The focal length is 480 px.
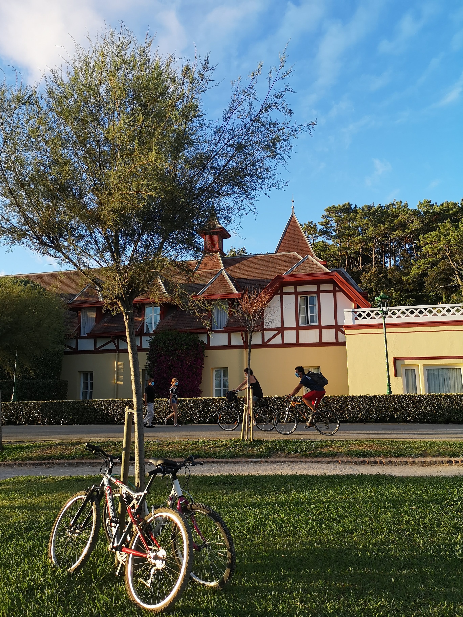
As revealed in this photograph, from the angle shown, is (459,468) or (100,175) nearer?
(100,175)

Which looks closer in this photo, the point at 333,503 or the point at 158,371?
the point at 333,503

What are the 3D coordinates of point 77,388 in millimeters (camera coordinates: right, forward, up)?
(-7934, 24875, -4122)

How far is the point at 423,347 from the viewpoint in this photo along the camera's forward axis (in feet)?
63.1

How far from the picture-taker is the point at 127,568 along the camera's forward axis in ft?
10.9

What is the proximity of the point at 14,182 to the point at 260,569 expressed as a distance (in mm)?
5647

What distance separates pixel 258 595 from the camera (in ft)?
10.9

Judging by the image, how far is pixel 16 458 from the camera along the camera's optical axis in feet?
35.5

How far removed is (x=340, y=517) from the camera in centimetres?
516

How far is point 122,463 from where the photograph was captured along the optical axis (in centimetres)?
430

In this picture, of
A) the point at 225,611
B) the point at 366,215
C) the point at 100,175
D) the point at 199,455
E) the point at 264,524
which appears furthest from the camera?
the point at 366,215

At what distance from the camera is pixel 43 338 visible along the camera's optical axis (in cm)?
1972

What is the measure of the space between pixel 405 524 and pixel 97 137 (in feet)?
19.3

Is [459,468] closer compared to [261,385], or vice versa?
[459,468]

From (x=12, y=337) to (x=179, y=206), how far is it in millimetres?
13231

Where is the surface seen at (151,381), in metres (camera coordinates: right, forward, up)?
(-2.82, 16.94, -2.58)

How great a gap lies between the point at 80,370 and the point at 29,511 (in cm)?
1982

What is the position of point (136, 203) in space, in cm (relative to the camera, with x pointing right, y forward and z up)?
(-116, 588, 128)

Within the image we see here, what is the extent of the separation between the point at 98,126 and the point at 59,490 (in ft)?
17.0

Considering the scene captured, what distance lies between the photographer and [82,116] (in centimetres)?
643

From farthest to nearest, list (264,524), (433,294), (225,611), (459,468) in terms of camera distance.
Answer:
1. (433,294)
2. (459,468)
3. (264,524)
4. (225,611)

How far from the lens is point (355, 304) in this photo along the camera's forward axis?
21.7 meters

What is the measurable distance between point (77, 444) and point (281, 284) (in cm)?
1312
